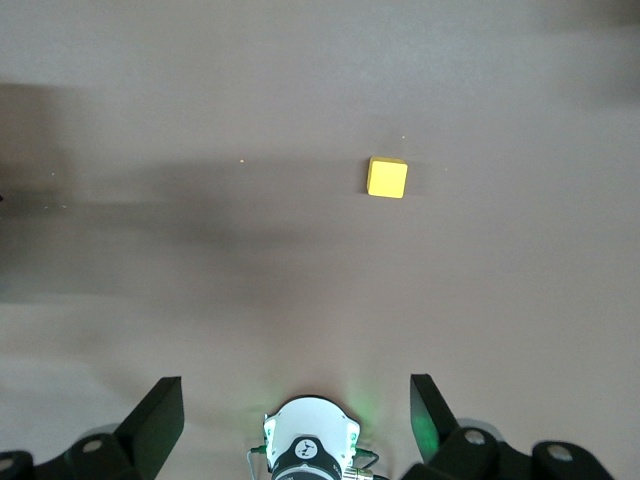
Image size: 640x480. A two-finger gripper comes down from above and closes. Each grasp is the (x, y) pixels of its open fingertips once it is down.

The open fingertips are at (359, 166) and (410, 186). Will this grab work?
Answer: Yes

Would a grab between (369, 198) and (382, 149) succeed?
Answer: Yes

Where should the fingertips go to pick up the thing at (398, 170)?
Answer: [[361, 173], [408, 178]]

